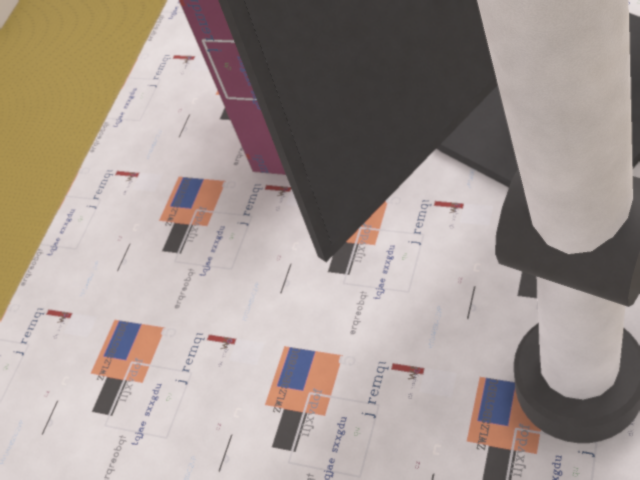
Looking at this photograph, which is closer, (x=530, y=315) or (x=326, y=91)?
(x=326, y=91)

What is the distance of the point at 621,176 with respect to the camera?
0.412 meters

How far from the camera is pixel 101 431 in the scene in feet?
2.344

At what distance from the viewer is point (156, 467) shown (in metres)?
0.687

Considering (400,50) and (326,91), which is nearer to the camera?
(326,91)

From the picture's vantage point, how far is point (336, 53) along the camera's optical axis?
52.1cm

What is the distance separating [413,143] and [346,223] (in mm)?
74

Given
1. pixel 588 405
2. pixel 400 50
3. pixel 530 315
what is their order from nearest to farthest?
1. pixel 400 50
2. pixel 588 405
3. pixel 530 315

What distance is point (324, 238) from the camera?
1.990 ft

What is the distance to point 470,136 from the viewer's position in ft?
2.600

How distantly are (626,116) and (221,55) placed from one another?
403 millimetres

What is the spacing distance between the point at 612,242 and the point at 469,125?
359 mm

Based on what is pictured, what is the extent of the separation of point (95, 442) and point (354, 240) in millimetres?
263

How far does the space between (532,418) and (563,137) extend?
31.8 centimetres

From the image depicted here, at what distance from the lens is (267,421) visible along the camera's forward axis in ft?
2.260

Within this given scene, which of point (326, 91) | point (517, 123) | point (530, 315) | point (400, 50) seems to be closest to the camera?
point (517, 123)

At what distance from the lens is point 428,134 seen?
64.1cm

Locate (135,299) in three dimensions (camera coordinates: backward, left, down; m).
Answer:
(-0.782, 0.157, 0.051)

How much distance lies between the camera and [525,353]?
2.090ft

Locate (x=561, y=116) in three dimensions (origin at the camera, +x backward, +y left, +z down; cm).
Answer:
(-35.1, -9.3, -4.7)

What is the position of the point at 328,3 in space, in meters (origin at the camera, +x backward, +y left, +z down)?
(-0.495, -0.005, -0.128)

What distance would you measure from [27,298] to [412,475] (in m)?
0.381
